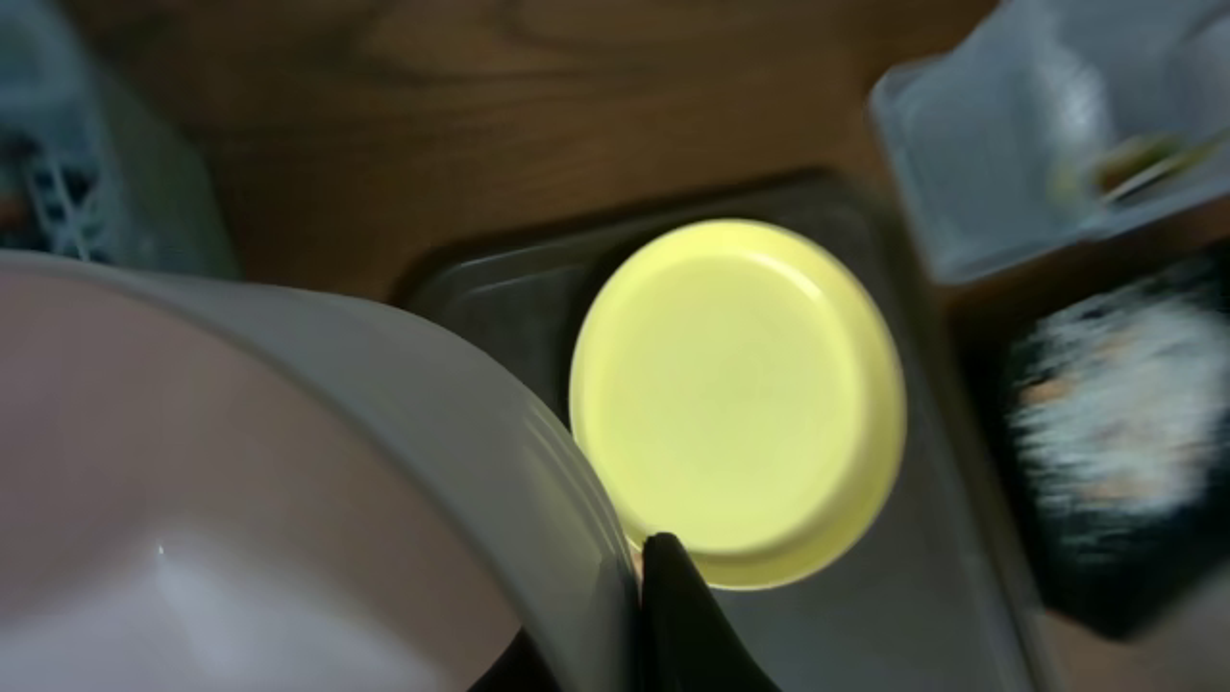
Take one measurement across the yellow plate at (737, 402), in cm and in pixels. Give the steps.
Physical size ≈ 18.8 cm
Opposite edges: (657, 241), (825, 563)
Apparent size = √((825 − 657)² + (563 − 241)²) = 363 px
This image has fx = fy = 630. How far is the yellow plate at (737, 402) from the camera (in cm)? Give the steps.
Depth = focal length × physical size ÷ apparent size = 630 × 18.8 ÷ 363 = 32.6 cm
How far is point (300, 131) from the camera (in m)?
0.295
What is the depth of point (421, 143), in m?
0.310
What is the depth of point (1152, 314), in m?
0.439
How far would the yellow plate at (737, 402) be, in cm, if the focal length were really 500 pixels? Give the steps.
Depth = focal length × physical size ÷ apparent size = 500 × 18.8 ÷ 363 = 25.9 cm
